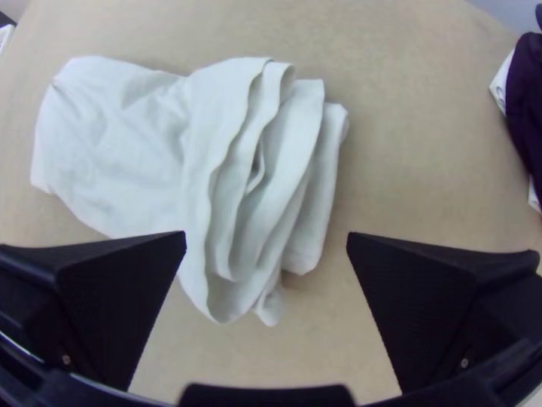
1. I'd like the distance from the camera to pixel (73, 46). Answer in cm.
Roughly 23 cm.
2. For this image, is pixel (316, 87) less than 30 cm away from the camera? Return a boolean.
true
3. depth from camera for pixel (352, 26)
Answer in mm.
Around 205 mm.
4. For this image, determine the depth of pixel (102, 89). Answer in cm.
About 17 cm from the camera.
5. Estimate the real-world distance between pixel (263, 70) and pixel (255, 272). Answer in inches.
Around 5 in.
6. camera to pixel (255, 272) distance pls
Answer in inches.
About 6 in.
